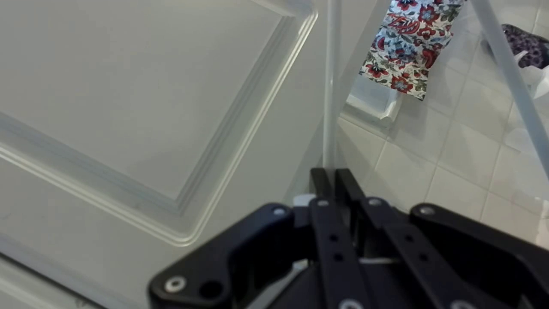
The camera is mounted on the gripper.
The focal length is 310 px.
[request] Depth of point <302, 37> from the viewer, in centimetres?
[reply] It's about 30.4 centimetres away.
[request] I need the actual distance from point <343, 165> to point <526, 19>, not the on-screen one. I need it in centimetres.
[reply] approx 59.6 centimetres
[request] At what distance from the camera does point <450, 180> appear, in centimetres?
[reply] 62.8 centimetres or so.
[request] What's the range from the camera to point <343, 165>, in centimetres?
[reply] It's roughly 61.1 centimetres from the lens.
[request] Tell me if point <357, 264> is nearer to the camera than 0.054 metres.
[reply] No
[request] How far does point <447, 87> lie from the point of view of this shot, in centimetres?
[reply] Roughly 68.1 centimetres.
